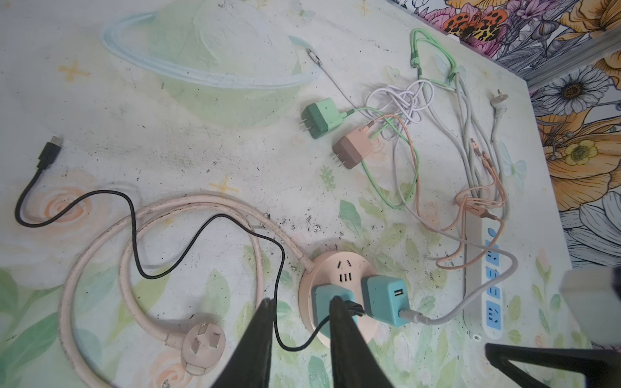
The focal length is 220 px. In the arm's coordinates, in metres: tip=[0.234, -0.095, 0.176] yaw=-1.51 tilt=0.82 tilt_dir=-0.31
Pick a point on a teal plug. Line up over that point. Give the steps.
Teal plug: pixel (322, 117)
Going straight down, the gripper lands at: (246, 278)
Gap right in the picture ≈ 0.085 m
Gap up in the picture ≈ 0.192 m
Picture right, in the arm's axes = (cos(yaw), sin(yaw)) = (cos(-1.51), sin(-1.51)) = (0.061, -0.998)
Picture up, in the arm's axes = (-sin(yaw), cos(yaw)) = (0.998, 0.061)
Move = gap right · picture right + gap up · picture up = 0.085 · (0.061, -0.998) + 0.192 · (0.998, 0.061) = (0.197, -0.073) m
Target = tip + move = (0.234, -0.095) + (0.197, -0.073) = (0.431, -0.168) m
Length of the move = √(0.197² + (-0.073)²) = 0.210 m
Lined up already (within 0.02 m)? 0.210 ≥ 0.02, so no
